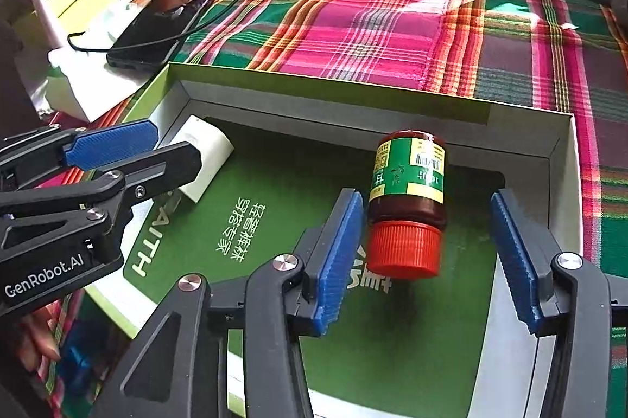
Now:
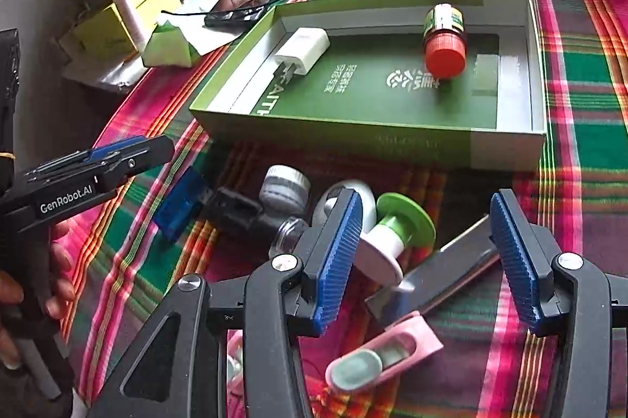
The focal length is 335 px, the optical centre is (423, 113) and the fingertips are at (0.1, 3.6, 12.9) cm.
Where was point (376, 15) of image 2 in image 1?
[309, 107]
